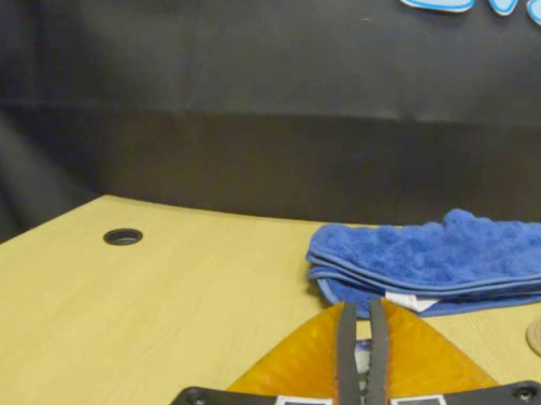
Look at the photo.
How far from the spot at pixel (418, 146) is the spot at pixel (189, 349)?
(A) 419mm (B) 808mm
(A) 419mm
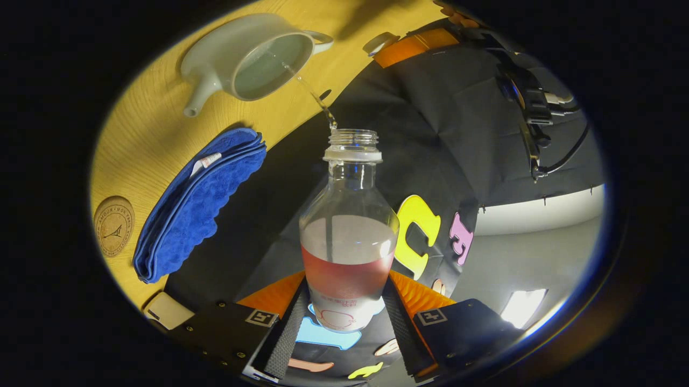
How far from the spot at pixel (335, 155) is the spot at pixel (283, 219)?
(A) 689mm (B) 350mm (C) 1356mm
(B) 350mm
